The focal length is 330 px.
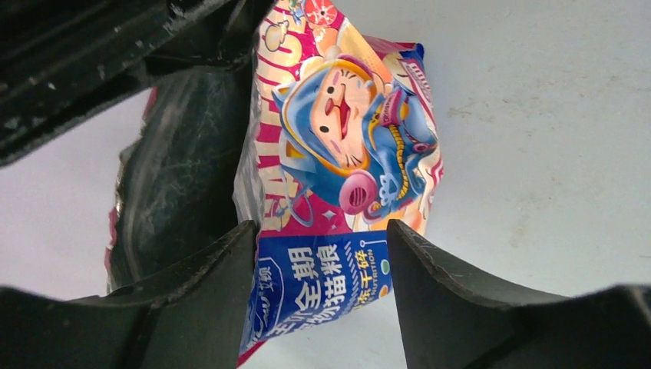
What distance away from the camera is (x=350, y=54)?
7.59 inches

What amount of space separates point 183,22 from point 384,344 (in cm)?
43.5

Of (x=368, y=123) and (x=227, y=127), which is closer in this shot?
(x=227, y=127)

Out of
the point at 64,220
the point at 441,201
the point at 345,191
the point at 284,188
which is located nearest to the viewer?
the point at 284,188

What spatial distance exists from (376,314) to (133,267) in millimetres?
338

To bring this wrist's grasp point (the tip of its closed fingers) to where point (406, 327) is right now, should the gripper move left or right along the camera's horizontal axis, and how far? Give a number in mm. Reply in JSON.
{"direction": "right", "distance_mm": 31}

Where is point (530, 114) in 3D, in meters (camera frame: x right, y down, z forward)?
(0.202, -0.070, 0.326)

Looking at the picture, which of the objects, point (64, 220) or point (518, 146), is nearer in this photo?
point (518, 146)

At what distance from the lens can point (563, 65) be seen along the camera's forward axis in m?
0.310

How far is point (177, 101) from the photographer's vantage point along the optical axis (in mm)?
153

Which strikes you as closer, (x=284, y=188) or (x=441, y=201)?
(x=284, y=188)

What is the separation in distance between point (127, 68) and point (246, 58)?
72 millimetres

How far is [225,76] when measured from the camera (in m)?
0.154

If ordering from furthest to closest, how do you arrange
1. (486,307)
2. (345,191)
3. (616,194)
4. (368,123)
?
(616,194), (368,123), (345,191), (486,307)

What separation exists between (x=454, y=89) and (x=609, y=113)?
0.459 feet

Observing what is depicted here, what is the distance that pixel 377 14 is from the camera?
0.402m

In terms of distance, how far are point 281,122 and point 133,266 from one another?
97 millimetres

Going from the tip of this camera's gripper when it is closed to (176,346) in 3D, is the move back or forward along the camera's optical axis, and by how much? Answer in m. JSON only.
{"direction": "back", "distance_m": 0.082}

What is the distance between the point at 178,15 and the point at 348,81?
12.3cm

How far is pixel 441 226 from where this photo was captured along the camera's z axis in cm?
37.8

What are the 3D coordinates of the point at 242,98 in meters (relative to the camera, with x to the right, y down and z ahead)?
(-0.042, -0.042, 0.160)

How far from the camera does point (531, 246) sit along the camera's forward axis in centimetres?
33.2

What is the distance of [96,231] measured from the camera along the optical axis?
0.542 meters

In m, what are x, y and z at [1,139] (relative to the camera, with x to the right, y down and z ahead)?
(-0.066, -0.009, 0.066)

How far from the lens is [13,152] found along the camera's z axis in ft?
0.230

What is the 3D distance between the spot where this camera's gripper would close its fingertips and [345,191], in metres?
0.037

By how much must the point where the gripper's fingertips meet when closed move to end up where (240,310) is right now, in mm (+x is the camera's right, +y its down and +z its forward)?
(-28, 26, -35)
